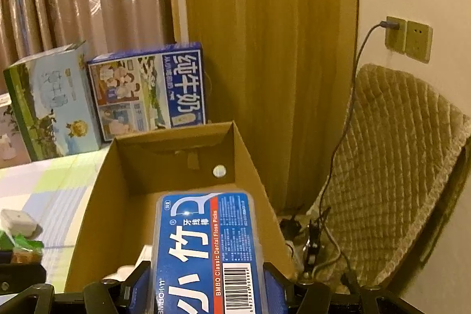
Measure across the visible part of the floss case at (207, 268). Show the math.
Real size: about 4.8 cm
Opposite edges: (151, 271), (262, 267)
Size in the image = sqrt((262 - 151)^2 + (271 - 267)^2) = 111 px
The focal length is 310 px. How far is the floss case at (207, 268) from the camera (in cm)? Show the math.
Distance = focal length * real size / size in the image = 310 * 4.8 / 111 = 13.4 cm
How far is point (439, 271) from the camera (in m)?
0.552
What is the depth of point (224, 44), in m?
0.731
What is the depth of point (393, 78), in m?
0.586
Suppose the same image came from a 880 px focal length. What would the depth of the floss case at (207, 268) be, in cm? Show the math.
Distance = focal length * real size / size in the image = 880 * 4.8 / 111 = 38.1 cm
